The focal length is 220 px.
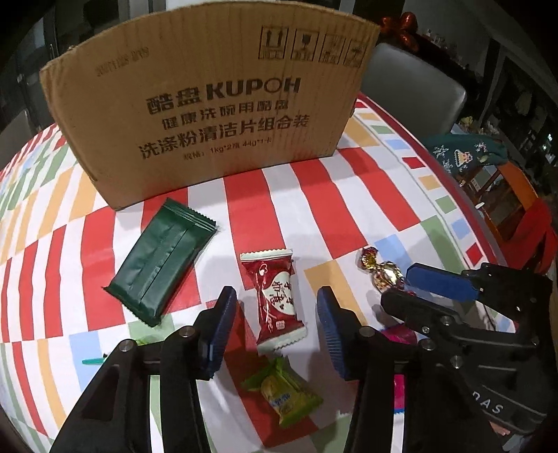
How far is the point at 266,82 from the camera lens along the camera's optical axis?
113 millimetres

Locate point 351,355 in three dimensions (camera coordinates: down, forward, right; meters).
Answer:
(0.044, 0.068, 0.028)

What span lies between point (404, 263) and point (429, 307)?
0.077 m

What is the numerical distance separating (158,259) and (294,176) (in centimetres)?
13.6

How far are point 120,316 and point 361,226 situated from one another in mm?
205

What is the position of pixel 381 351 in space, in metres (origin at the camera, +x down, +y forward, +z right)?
(0.041, 0.063, 0.038)

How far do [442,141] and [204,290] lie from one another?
619 mm

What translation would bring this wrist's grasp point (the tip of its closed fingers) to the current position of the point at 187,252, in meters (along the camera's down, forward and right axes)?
(-0.024, 0.010, -0.062)

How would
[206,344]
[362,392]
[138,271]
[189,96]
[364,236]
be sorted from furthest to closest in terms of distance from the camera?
1. [364,236]
2. [138,271]
3. [189,96]
4. [206,344]
5. [362,392]

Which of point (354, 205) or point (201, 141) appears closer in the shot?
point (201, 141)

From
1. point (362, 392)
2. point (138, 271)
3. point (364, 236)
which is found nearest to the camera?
point (362, 392)

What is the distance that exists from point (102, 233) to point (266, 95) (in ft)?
0.583

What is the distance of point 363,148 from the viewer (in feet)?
0.760

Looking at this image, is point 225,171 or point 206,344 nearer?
point 206,344

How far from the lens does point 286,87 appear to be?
0.121 meters

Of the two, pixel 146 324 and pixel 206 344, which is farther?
pixel 146 324

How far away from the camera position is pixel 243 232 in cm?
16.0

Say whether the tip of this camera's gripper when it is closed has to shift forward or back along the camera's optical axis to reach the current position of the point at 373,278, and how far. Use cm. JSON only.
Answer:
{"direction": "forward", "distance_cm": 2.1}

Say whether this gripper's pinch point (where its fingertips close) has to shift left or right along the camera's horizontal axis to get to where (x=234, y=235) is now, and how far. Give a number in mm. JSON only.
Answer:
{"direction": "left", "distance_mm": 31}

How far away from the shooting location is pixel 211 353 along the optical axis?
0.072 metres

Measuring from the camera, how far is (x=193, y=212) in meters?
0.153

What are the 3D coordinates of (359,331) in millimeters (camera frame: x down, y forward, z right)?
(38, 76, 33)

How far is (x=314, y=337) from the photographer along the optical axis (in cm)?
12.8

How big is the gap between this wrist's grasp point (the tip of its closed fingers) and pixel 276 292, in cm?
1.0

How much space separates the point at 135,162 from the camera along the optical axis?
126mm

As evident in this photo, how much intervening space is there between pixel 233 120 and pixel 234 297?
119 millimetres

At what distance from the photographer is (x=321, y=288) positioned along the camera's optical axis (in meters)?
0.116
